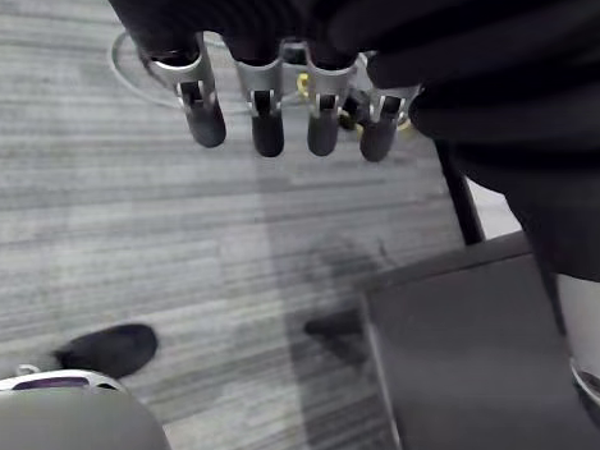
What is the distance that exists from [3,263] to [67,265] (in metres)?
0.07

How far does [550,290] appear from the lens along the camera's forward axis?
0.09 meters

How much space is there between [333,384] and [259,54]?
627 mm

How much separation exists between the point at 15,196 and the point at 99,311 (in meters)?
0.20

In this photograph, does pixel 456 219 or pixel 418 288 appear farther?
pixel 456 219

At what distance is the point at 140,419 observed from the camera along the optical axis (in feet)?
0.67

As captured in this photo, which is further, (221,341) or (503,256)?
(221,341)

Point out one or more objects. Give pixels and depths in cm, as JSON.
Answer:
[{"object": "floor", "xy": [39, 224], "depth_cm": 54.0}]

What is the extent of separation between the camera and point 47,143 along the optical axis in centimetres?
57.2

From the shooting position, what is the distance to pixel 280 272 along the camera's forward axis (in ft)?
2.16

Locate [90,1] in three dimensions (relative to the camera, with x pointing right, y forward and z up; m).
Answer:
(-0.356, 0.657, 0.380)

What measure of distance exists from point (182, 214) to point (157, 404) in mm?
279

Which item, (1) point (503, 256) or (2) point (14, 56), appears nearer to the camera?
(1) point (503, 256)

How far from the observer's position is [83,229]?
1.836 ft

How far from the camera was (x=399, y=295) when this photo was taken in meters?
0.37

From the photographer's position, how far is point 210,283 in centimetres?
60.6

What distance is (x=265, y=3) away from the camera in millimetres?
74

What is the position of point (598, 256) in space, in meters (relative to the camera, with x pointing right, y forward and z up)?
(0.052, 0.065, -0.005)
